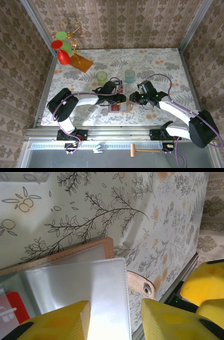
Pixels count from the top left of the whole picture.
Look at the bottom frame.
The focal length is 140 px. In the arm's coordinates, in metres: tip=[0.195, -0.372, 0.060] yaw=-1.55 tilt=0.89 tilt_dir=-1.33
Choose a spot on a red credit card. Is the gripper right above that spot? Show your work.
Red credit card: at (9, 311)
Going straight down, the gripper lands at: (115, 306)
Offset right in the picture ≈ -0.051 m
Offset up in the picture ≈ 0.011 m, ignoring height (the point only appears below the landing spot because of the viewpoint)
Picture right, in the arm's axes = (cos(yaw), sin(yaw)) = (cos(-1.55), sin(-1.55)) = (0.021, -1.000)
Picture up, in the arm's axes = (-sin(yaw), cos(yaw)) = (1.000, 0.021)
Move = offset right · picture right + offset up · picture up = -0.051 · (0.021, -1.000) + 0.011 · (1.000, 0.021) = (0.010, 0.051) m
New position = tip + move = (0.195, -0.372) + (0.010, 0.051) = (0.205, -0.321) m
Distance to move = √(0.010² + 0.051²) = 0.052 m
Lined up (within 0.02 m)? 0.052 ≥ 0.02, so no
